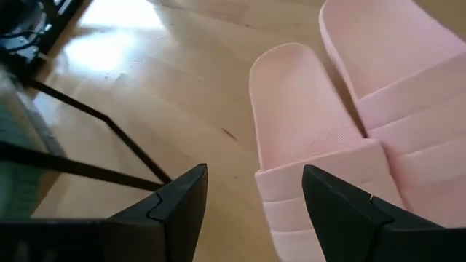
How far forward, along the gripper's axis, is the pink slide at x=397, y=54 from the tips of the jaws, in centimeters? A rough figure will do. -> 12 centimeters.
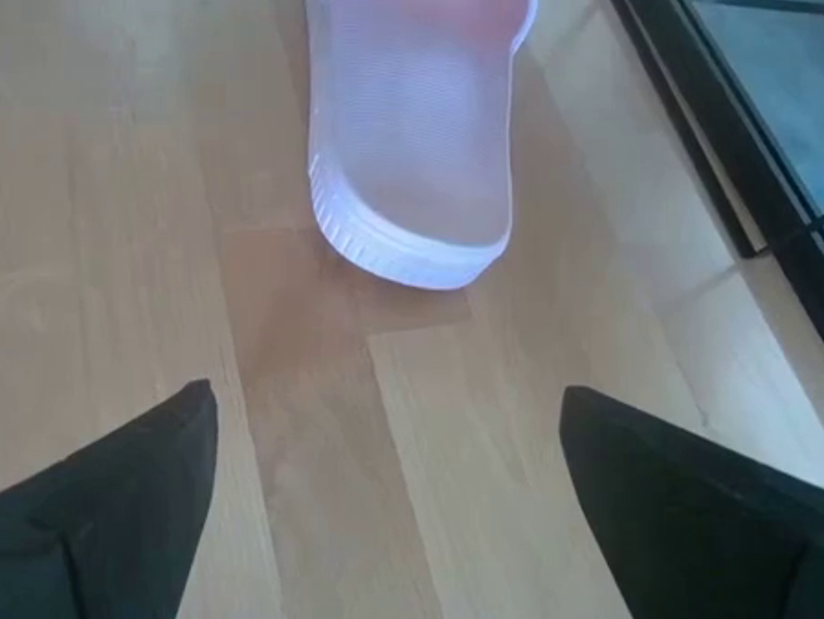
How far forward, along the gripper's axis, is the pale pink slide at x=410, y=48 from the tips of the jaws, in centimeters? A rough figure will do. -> 19 centimeters.
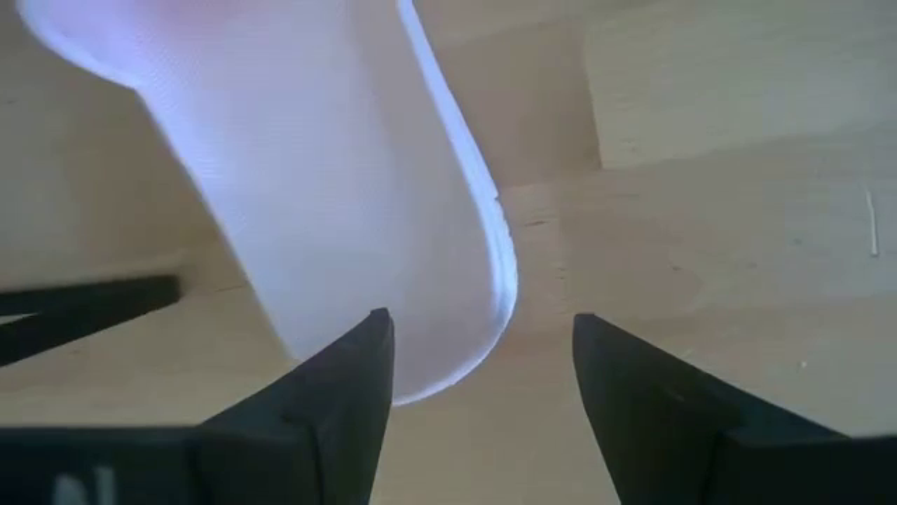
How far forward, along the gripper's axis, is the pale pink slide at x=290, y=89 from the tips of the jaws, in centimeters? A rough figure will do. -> 7 centimeters.
